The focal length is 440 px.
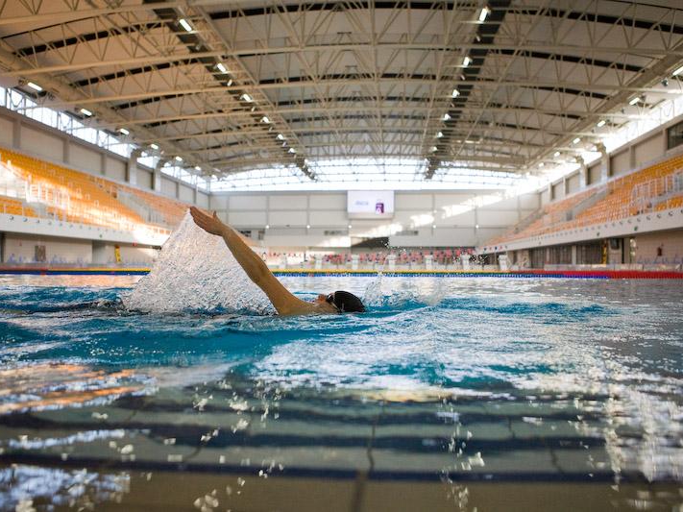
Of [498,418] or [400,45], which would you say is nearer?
[498,418]

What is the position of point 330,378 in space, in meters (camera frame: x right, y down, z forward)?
(-0.05, 0.60, 2.13)

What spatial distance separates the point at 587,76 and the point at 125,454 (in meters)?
19.7

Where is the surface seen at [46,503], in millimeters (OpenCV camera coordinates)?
(-625, 526, 936)

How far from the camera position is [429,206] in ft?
123

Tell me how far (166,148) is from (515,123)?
2103 cm

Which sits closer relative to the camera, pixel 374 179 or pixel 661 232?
pixel 661 232

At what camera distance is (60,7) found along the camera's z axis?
44.3ft

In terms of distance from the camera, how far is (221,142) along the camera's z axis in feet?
95.0

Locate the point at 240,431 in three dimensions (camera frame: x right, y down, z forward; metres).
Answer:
(-0.32, 0.55, 1.38)

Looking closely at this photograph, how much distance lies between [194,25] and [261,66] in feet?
17.2

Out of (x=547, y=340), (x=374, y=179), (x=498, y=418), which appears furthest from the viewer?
(x=374, y=179)

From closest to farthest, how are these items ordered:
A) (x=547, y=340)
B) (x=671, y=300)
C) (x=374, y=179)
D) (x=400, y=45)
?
1. (x=547, y=340)
2. (x=671, y=300)
3. (x=400, y=45)
4. (x=374, y=179)

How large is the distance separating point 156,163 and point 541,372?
33747 millimetres

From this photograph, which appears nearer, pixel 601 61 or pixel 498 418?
pixel 498 418

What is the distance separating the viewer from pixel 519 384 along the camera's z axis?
2.01 meters

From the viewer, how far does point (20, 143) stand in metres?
20.3

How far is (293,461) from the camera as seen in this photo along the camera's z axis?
3.83 ft

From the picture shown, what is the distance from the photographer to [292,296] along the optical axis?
462 cm

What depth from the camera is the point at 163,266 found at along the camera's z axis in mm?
4929

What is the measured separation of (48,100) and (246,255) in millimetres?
21564

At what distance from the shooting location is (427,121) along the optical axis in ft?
72.2

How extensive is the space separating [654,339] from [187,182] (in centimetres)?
3732
